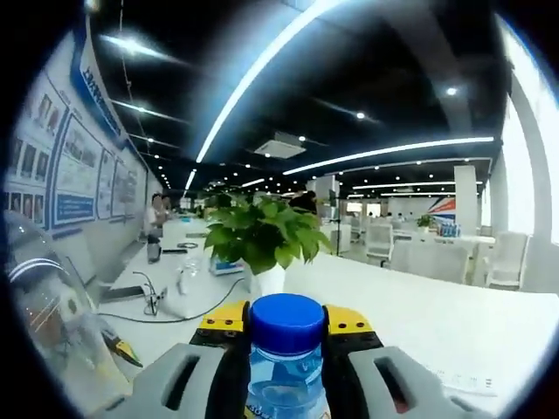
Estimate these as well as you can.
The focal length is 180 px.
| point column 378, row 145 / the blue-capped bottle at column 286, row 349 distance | 4.25 m |
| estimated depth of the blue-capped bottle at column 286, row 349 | 0.07 m |
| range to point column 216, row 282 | 0.63 m |
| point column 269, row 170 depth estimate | 5.25 m |
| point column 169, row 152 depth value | 4.20 m |
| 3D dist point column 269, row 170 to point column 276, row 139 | 1.62 m |
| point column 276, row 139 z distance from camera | 3.68 m |
